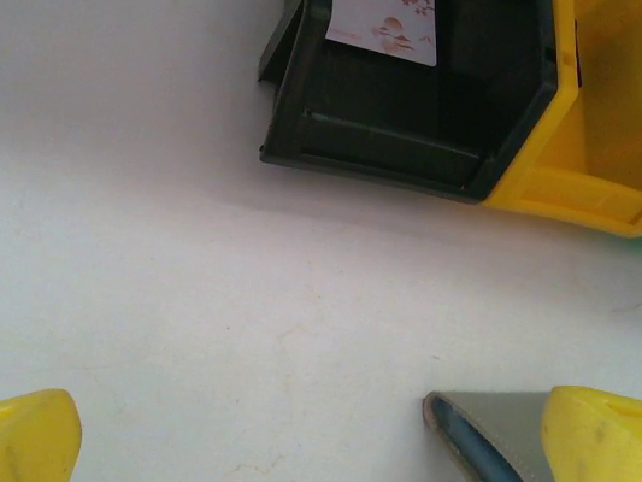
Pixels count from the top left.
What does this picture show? It shows a pale surface seen from a gripper's camera, with black and yellow plastic bins at the top and a grey object with a dark opening near the bottom right.
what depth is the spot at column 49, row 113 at 20.1 cm.
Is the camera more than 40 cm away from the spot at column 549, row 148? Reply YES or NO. NO.
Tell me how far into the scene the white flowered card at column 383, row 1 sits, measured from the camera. 27.1 cm.
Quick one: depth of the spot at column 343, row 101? 25.5 cm.
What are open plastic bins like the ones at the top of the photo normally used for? Storing and sorting small items
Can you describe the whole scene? A plain, whitish surface with faint marks fills most of the view. A black plastic bin holding a pale card with a reddish printed design sits beside a yellow bin at the top right. Two yellow gripper fingertips poke in at the bottom corners, the right one next to a grey object with a dark, bluish opening.
